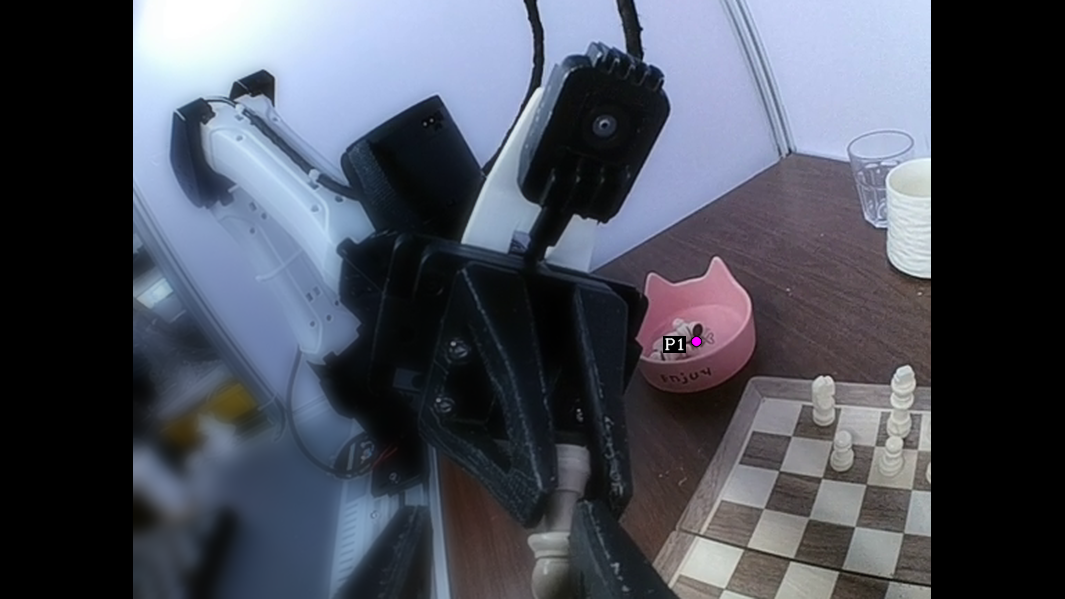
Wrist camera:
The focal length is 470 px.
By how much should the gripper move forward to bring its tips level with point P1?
roughly 11.8 in
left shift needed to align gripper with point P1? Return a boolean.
false
